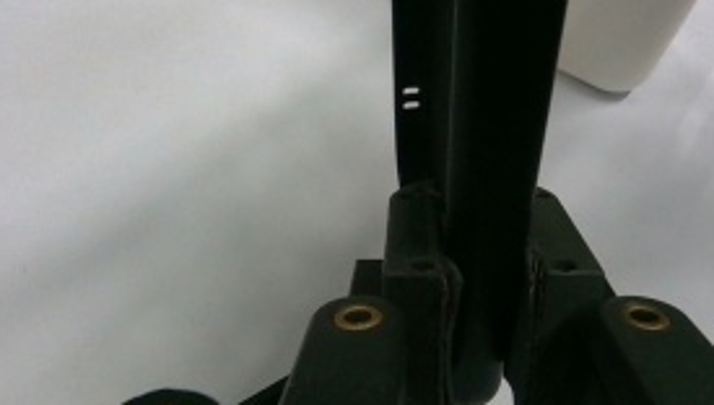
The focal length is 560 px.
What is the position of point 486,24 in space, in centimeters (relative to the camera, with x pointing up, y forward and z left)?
(2.0, 6.3, -1.5)

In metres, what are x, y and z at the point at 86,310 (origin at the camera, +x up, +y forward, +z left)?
(-0.035, 0.193, 0.088)

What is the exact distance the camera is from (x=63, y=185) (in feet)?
0.736

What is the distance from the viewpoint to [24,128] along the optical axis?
0.792 ft

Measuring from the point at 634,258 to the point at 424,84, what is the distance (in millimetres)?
141

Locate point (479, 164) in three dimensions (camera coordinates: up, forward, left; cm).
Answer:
(0.5, 7.2, -1.6)

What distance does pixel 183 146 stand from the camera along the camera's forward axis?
0.786ft

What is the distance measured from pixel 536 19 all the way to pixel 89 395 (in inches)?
6.70

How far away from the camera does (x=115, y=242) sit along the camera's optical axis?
0.209 meters

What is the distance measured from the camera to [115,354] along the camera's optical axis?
0.184 metres

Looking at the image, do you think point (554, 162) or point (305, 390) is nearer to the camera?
point (305, 390)

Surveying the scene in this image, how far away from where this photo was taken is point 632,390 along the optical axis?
0.060m

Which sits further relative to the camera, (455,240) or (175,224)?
(175,224)

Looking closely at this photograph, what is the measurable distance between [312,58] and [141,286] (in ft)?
0.458

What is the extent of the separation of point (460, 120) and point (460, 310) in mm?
30

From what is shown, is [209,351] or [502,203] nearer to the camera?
[502,203]

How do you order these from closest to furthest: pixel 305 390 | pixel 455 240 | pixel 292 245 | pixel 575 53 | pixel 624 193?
pixel 305 390, pixel 455 240, pixel 292 245, pixel 624 193, pixel 575 53

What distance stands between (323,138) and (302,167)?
0.061 ft

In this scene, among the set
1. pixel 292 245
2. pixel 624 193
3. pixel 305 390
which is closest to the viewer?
pixel 305 390

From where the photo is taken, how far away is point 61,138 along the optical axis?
0.239 m

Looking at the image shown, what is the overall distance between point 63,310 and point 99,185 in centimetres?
5.3

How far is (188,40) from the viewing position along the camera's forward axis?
0.284 m

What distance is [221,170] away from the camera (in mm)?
234
